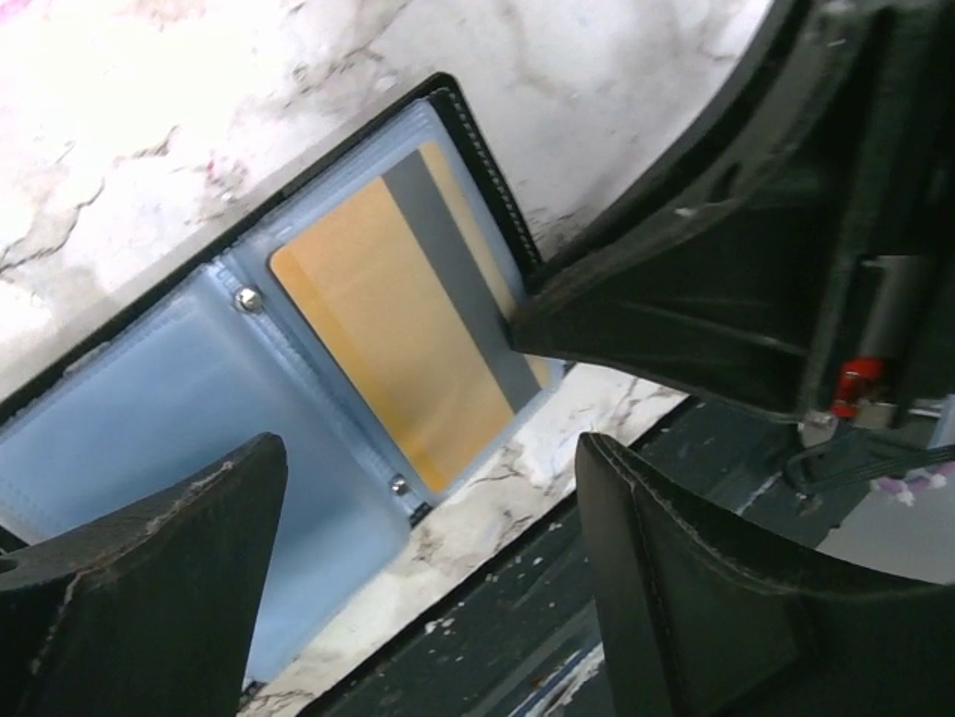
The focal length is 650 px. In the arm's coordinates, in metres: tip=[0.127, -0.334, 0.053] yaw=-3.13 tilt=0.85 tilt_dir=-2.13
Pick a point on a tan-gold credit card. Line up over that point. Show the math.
Tan-gold credit card: pixel (390, 277)
Where the gripper would land: (374, 417)
Offset right in the picture: about 0.004 m
Offset up in the picture: about 0.037 m
Picture right, in the arm's axes = (cos(yaw), sin(yaw)) = (cos(-3.13), sin(-3.13)) = (-1.000, -0.012)
Picture up, in the arm's axes = (-sin(yaw), cos(yaw)) = (0.012, -1.000)
Move = offset right * picture right + offset up * picture up = 0.004 * (-1.000, -0.012) + 0.037 * (0.012, -1.000) = (-0.004, -0.037) m
New position = tip + move = (0.127, -0.334) + (-0.004, -0.037) = (0.123, -0.371) m
Distance to move = sqrt((-0.004)^2 + (-0.037)^2) = 0.037 m
Already lined up (within 0.02 m)? 0.037 >= 0.02, so no
